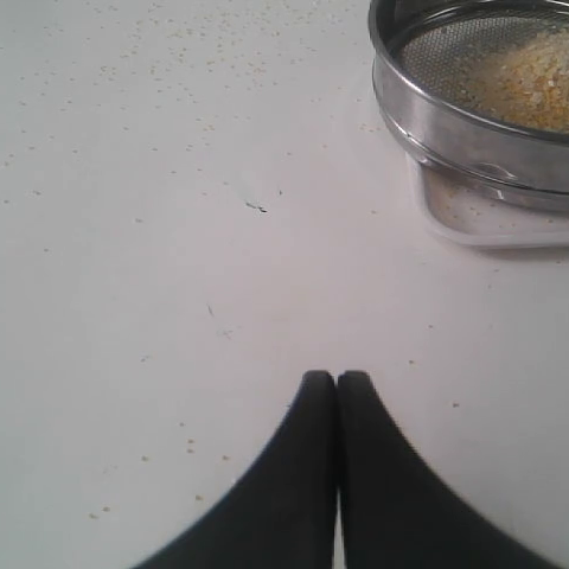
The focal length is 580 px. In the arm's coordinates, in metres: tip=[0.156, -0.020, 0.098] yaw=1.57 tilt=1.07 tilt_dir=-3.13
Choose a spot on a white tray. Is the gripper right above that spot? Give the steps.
White tray: at (472, 219)
Where the gripper would land: (335, 558)
Error right in the picture: about 0.072 m
Error up in the picture: about 0.161 m
Picture right, in the arm's axes = (cos(yaw), sin(yaw)) = (cos(1.57), sin(1.57)) = (0.001, 1.000)
Picture up, in the arm's axes = (-sin(yaw), cos(yaw)) = (-1.000, 0.001)
Move = error right * picture right + error up * picture up = 0.072 * (0.001, 1.000) + 0.161 * (-1.000, 0.001) = (-0.161, 0.072) m
Goal = tip + move = (0.156, -0.020) + (-0.161, 0.072) = (-0.005, 0.052) m
Distance to move = sqrt((-0.161)^2 + 0.072^2) = 0.176 m
Lined up (within 0.02 m)? 0.176 >= 0.02, so no
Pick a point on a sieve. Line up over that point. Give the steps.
Sieve: at (429, 42)
Where the gripper would land: (335, 558)
Error right in the picture: about 0.064 m
Error up in the picture: about 0.306 m
Picture right, in the arm's axes = (cos(yaw), sin(yaw)) = (cos(1.57), sin(1.57)) = (0.001, 1.000)
Picture up, in the arm's axes = (-sin(yaw), cos(yaw)) = (-1.000, 0.001)
Move = error right * picture right + error up * picture up = 0.064 * (0.001, 1.000) + 0.306 * (-1.000, 0.001) = (-0.306, 0.064) m
Goal = tip + move = (0.156, -0.020) + (-0.306, 0.064) = (-0.150, 0.044) m
Distance to move = sqrt((-0.306)^2 + 0.064^2) = 0.313 m
Lined up before the move (within 0.02 m)? 0.313 >= 0.02, so no
